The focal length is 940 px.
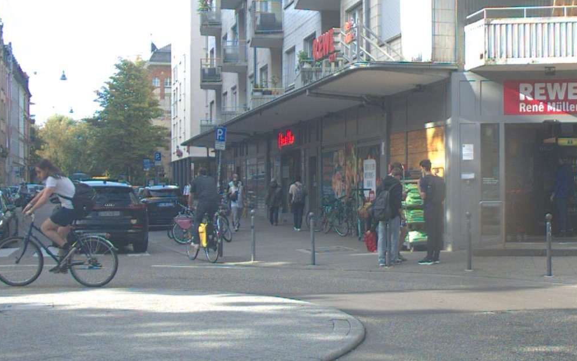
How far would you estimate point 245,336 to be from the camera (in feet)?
27.9

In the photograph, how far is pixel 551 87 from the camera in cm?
1844

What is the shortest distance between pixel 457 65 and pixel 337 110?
892 cm

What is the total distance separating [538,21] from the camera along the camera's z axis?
58.0ft

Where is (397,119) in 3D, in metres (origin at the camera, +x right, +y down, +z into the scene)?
(2.62, -1.39, 22.43)

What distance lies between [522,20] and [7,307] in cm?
1117

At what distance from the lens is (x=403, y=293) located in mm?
12179

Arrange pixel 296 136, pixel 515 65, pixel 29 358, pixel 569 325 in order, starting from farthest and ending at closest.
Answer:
pixel 296 136 > pixel 515 65 > pixel 569 325 > pixel 29 358

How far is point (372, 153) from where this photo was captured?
81.0 feet

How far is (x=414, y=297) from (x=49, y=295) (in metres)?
4.66

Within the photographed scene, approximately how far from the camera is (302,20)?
3051cm

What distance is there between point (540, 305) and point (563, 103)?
8.29m

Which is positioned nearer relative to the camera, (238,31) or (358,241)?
(358,241)

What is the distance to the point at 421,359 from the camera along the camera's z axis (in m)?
7.66

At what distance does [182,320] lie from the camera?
952cm

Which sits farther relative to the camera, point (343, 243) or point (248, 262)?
point (343, 243)

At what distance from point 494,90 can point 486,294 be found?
7.37m

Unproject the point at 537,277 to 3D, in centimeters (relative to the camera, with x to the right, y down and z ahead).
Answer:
(391, 146, 1454)

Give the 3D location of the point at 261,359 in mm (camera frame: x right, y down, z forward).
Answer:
(-208, 1353, 7533)

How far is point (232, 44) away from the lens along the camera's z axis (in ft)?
150

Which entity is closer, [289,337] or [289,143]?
[289,337]

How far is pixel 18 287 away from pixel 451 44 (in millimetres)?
9647

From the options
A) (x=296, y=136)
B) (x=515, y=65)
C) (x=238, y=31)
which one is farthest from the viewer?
(x=238, y=31)
